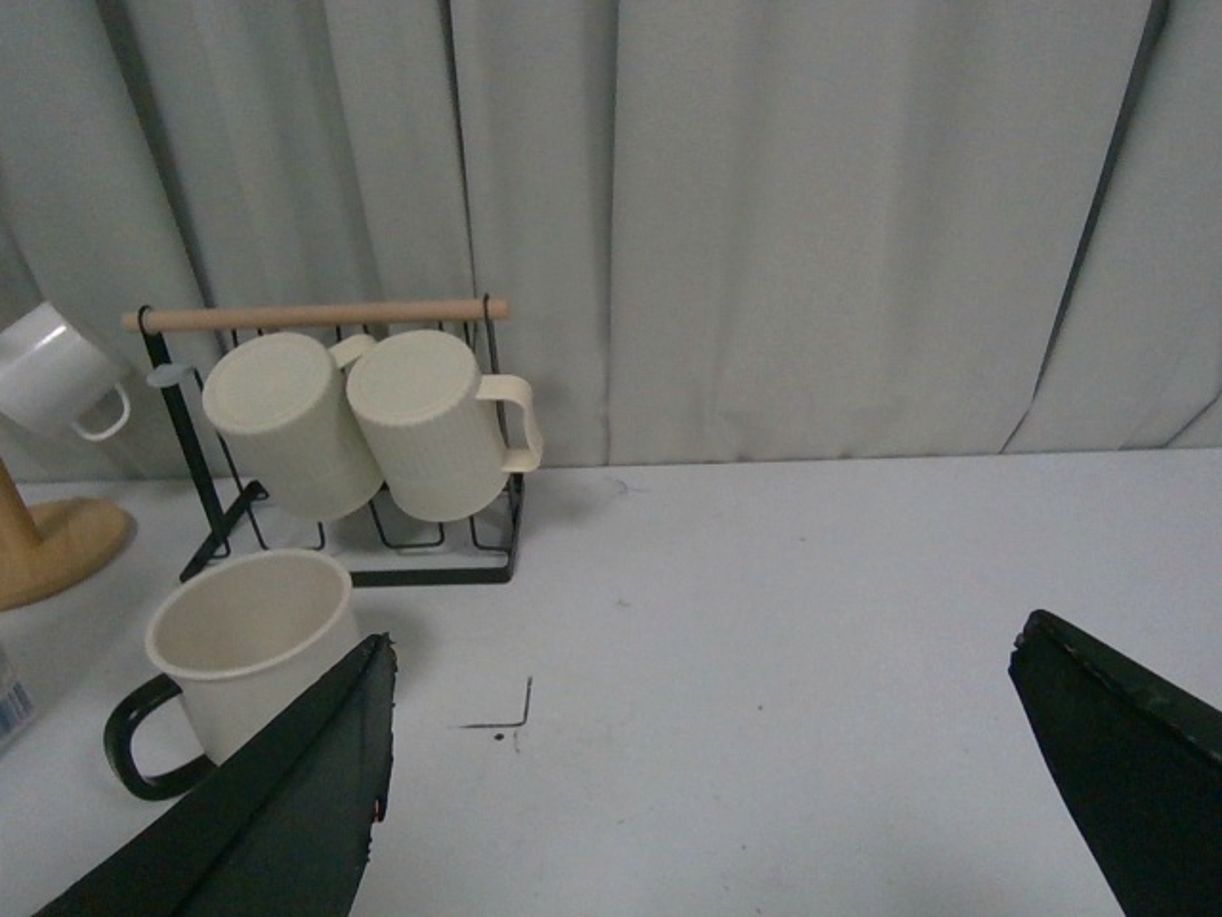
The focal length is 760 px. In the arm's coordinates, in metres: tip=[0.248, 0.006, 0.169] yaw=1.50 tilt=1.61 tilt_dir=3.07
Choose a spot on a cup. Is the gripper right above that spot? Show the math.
Cup: at (239, 640)
Where the gripper would land: below the image
Gap right in the image ≈ -0.219 m
Gap up in the image ≈ 0.243 m
Image right, in the arm's axes = (cos(yaw), sin(yaw)) = (cos(1.50), sin(1.50)) = (0.071, 0.997)
Image up, in the arm's axes = (-sin(yaw), cos(yaw)) = (-0.997, 0.071)
Move = gap right * image right + gap up * image up = -0.219 * (0.071, 0.997) + 0.243 * (-0.997, 0.071) = (-0.258, -0.201) m
New position = tip + move = (0.248, 0.006) + (-0.258, -0.201) = (-0.010, -0.195) m
Length of the move = sqrt((-0.258)^2 + (-0.201)^2) = 0.327 m
Lined up (within 0.02 m)? 0.327 >= 0.02, so no
